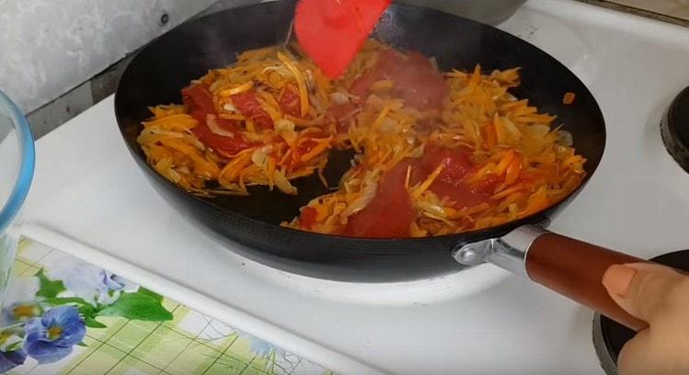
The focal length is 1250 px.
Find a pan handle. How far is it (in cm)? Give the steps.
Position in the image: (554, 266)
Edges: (460, 244), (646, 323)
Apparent size = √((646 − 460)² + (323 − 244)²) = 202 px
Actual size ≈ 10.0 cm
Depth = focal length × actual size ÷ apparent size = 1250 × 10.0 ÷ 202 = 61.9 cm
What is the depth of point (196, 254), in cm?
73.1
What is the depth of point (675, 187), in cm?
80.4
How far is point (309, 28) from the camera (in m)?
0.785
